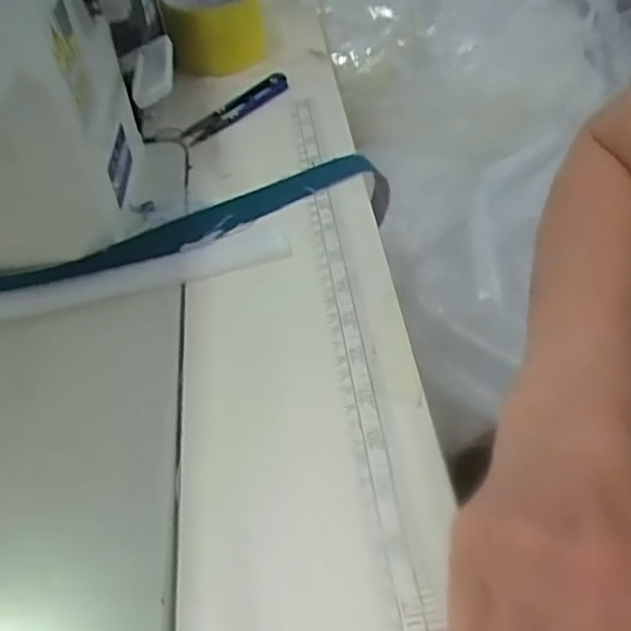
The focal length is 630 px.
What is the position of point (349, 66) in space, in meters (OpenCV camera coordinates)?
(0.044, -0.322, 0.816)

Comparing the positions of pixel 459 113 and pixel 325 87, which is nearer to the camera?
pixel 325 87

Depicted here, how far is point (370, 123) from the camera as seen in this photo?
637 millimetres

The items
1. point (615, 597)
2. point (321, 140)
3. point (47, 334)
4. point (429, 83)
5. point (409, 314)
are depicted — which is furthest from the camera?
point (429, 83)

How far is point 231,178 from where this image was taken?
17.70 inches

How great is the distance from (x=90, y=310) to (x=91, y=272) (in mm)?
23

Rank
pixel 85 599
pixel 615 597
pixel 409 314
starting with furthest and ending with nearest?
pixel 409 314 > pixel 85 599 > pixel 615 597

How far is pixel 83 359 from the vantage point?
1.170ft

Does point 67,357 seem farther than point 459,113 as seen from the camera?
No

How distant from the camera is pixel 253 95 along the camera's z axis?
506 millimetres

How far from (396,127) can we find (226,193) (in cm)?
26.1

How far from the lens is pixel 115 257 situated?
373mm

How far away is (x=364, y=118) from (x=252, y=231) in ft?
0.948

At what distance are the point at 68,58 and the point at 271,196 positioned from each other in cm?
14.6

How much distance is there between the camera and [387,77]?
794 millimetres

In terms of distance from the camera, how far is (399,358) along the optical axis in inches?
12.89

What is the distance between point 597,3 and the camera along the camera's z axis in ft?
2.066

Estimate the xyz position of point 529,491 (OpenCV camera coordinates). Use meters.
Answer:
(0.071, 0.058, 0.208)

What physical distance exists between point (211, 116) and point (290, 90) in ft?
0.237

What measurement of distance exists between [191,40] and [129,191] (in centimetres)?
21.5

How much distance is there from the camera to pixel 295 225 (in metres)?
0.404

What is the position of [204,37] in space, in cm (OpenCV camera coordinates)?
(-9.8, -24.5, 55.6)

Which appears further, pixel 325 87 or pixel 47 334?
pixel 325 87
